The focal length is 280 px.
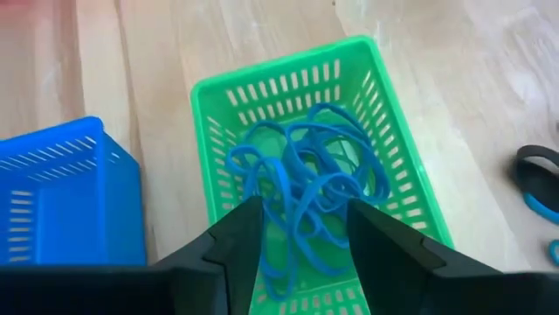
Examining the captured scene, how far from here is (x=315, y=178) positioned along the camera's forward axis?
16.9 centimetres

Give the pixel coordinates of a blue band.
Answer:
[542, 208]

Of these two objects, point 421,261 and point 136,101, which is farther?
point 136,101

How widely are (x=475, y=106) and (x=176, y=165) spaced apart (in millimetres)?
226

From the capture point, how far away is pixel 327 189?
0.585ft

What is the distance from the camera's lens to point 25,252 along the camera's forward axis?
0.210m

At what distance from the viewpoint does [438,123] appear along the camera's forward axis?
0.202m

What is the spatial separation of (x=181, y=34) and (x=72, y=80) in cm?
11.0

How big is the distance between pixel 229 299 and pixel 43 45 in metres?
0.341

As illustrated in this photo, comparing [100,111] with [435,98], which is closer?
[435,98]

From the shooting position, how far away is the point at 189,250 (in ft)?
0.208

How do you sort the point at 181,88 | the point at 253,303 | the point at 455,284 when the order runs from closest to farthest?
the point at 455,284 < the point at 253,303 < the point at 181,88

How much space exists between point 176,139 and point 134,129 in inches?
1.58

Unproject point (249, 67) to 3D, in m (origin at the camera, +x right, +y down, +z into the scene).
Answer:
(-0.019, -0.054, 0.171)

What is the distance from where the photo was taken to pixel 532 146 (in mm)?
178

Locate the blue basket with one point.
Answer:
(65, 197)

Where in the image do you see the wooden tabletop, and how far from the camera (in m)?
(149, 52), 0.255 m

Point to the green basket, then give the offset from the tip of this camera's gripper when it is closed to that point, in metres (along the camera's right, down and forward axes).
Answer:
(397, 131), offset (0.051, -0.032, 0.040)

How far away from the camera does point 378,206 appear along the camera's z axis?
0.625ft

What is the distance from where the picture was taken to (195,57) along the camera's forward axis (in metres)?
0.247

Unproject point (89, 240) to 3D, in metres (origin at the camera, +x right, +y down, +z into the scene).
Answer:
(-0.146, 0.062, 0.214)
